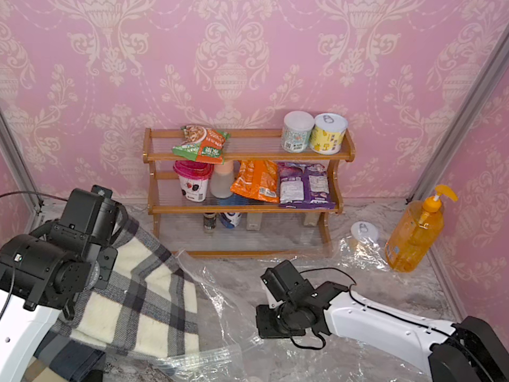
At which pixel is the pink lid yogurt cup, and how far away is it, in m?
(194, 177), 0.950 m
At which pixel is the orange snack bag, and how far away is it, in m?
(256, 179), 1.022 m
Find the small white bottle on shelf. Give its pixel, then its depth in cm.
(222, 176), 97.8 cm
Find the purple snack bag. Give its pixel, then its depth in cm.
(304, 185), 101.3 cm
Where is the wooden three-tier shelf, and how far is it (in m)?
(209, 171), 0.942 m
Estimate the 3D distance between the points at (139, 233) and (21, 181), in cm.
60.8
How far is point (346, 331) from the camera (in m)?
0.607
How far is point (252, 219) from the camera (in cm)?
109.8
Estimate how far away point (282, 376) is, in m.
0.887
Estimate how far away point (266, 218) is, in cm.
118.3
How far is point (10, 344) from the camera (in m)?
0.395
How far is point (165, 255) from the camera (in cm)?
82.1
